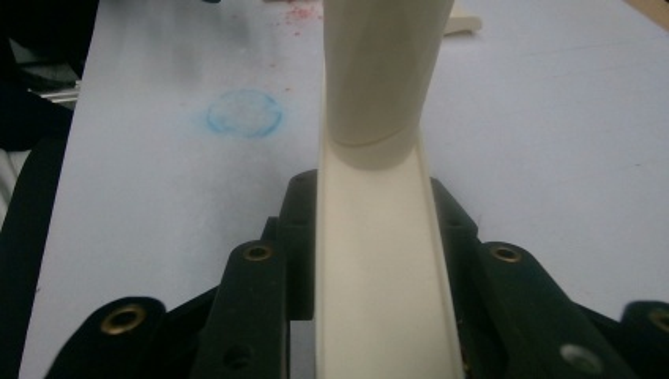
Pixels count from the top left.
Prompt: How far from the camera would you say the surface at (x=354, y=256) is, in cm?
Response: 7.8 cm

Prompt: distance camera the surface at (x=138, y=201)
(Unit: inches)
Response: 7.2 in

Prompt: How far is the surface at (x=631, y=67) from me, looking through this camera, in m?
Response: 0.281 m

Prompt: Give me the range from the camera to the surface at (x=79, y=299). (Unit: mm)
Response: 153 mm

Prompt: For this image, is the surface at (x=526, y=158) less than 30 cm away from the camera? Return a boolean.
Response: true

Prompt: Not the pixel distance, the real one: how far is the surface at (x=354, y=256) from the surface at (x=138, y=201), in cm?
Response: 15.1 cm

